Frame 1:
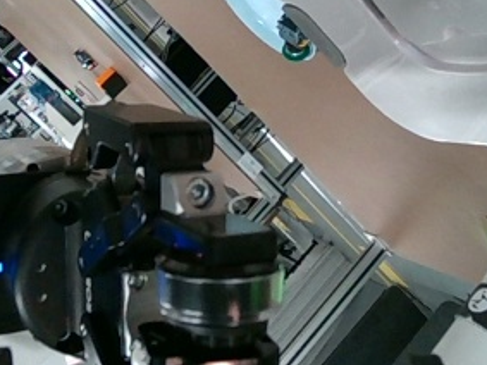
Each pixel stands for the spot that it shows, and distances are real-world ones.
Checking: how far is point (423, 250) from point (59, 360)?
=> 117.8 cm
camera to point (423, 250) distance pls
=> 138.2 cm
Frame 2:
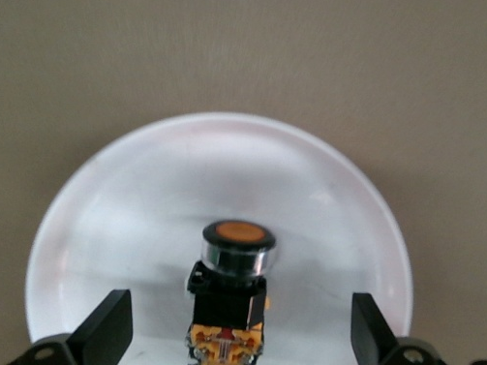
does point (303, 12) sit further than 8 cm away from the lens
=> yes
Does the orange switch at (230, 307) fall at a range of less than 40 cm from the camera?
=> yes
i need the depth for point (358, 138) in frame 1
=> 112.2 cm
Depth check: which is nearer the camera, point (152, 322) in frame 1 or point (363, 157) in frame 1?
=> point (152, 322) in frame 1
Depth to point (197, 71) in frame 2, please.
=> 18.5 cm
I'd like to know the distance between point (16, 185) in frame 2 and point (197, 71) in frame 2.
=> 10.9 cm
